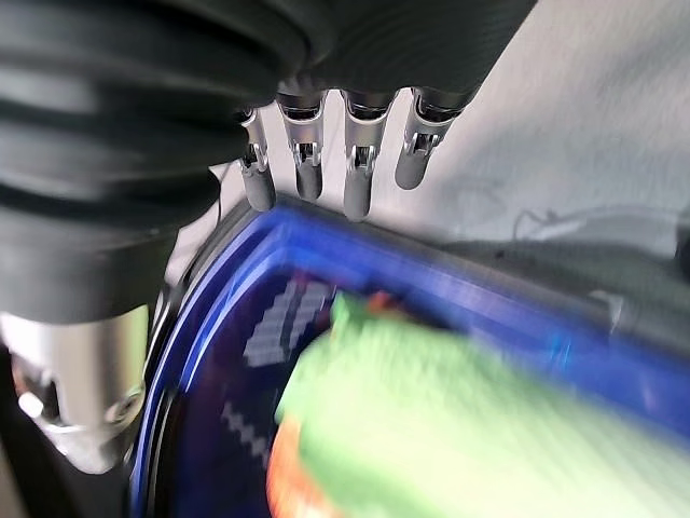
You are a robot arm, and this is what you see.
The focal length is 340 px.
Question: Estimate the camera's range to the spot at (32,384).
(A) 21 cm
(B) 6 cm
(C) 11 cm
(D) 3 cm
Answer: (B)

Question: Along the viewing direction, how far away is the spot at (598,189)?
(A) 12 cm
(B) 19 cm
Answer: (B)

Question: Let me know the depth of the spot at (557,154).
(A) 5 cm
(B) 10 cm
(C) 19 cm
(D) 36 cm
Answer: (C)

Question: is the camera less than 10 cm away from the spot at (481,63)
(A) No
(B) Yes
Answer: (B)

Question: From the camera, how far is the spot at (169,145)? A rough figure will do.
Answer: 4 cm

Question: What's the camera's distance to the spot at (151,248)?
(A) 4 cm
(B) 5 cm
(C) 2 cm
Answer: (B)

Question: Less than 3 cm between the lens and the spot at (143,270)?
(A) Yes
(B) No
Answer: (B)

